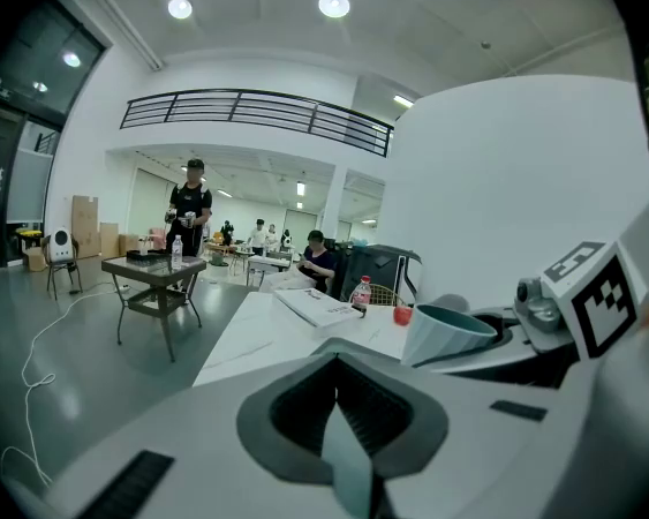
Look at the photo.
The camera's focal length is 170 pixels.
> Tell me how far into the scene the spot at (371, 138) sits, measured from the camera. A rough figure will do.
2.95m
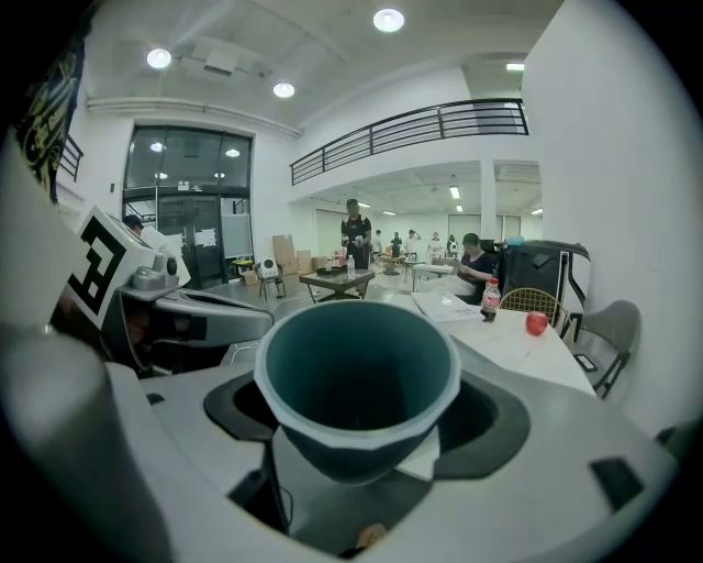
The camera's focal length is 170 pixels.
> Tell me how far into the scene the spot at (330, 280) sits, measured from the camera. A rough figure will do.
1.55m
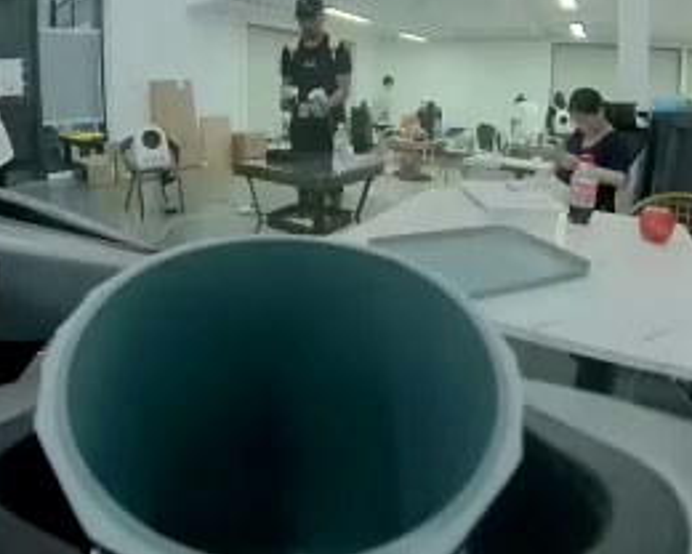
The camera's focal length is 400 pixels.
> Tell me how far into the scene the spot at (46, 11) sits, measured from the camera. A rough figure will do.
3.46m
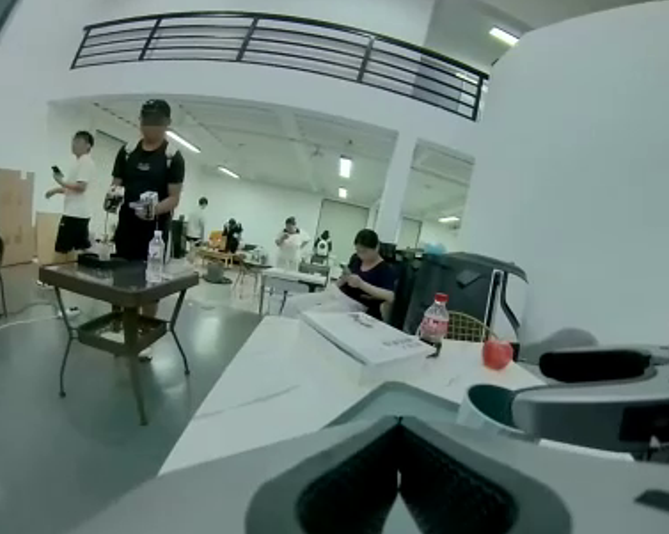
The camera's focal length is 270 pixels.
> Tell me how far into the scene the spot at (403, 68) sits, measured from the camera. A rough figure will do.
2.82m
